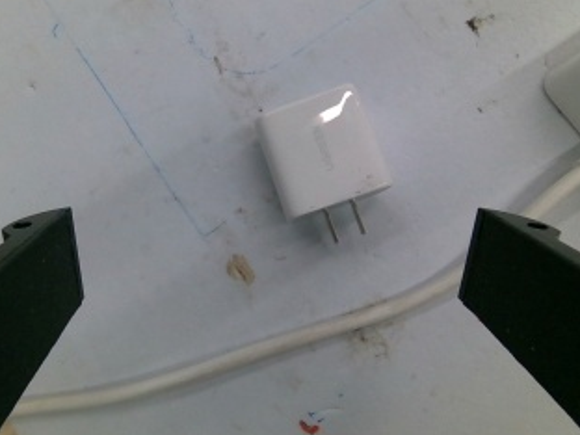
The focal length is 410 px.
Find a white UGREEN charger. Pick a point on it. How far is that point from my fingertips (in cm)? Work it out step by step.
Where the fingertips would meet: pixel (268, 244), depth ≈ 11.4 cm
White UGREEN charger: pixel (326, 164), depth ≈ 17.2 cm
Forward = object depth - fingertip depth = 17.2 - 11.4 = 5.8 cm
Right of the fingertips ≈ 3.0 cm
Down from the fingertips ≈ -3.0 cm
Total distance = √(forward² + right² + down²) = √(5.8² + 3.0² + (-3.0)²) = 7.2 cm
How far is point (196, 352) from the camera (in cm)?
19.7
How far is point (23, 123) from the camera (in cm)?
22.1
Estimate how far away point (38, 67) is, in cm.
22.3
